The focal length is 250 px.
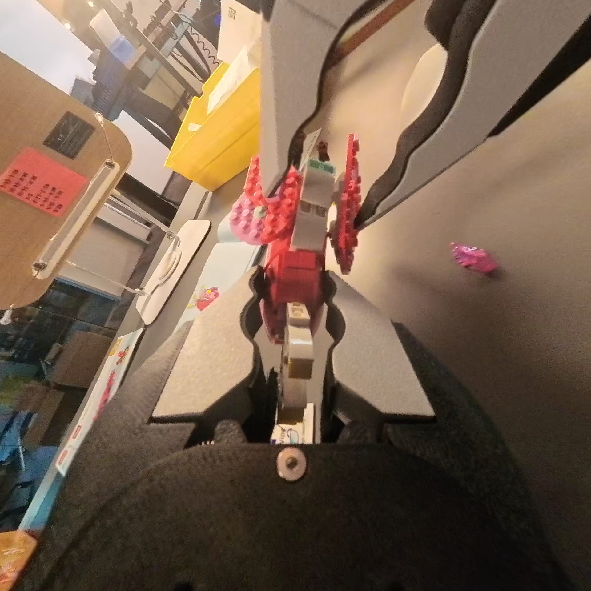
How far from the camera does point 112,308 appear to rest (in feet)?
11.858

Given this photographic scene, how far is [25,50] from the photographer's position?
354.3 cm

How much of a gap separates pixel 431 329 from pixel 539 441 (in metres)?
0.064

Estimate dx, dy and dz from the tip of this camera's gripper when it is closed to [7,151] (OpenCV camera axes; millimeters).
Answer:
(-418, -194, 208)

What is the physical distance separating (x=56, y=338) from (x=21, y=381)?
76.2 cm

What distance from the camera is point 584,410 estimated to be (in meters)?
0.100

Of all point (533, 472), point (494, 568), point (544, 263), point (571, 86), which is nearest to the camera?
point (494, 568)

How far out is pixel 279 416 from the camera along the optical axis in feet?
0.290

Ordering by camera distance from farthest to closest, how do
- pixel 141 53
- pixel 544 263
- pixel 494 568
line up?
pixel 141 53 > pixel 544 263 > pixel 494 568

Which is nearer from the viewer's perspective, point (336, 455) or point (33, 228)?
point (336, 455)

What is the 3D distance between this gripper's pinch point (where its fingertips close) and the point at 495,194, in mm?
139

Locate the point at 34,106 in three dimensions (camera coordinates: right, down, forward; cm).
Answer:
(-39.7, -28.8, 37.7)

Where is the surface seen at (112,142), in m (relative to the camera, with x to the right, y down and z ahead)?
(-0.312, -0.261, 0.423)

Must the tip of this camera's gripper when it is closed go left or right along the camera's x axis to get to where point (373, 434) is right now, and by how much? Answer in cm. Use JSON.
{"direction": "right", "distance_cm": 2.0}

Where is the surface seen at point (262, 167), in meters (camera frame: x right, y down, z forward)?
(-0.015, -0.057, 0.111)

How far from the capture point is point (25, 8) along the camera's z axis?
3.602m

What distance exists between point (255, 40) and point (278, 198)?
1.586 ft

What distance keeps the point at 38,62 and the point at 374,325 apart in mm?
6221

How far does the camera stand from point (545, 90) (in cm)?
7.8

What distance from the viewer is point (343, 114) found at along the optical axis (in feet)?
1.086

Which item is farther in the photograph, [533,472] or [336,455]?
[533,472]

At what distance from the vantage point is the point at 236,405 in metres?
0.068

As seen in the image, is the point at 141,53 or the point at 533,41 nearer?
the point at 533,41

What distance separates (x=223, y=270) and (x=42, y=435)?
291.9 cm

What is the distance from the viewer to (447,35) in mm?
88

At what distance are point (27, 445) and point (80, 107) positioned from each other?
116.26 inches

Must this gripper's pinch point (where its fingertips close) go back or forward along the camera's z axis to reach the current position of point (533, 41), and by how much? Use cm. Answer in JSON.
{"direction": "back", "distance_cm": 8.3}
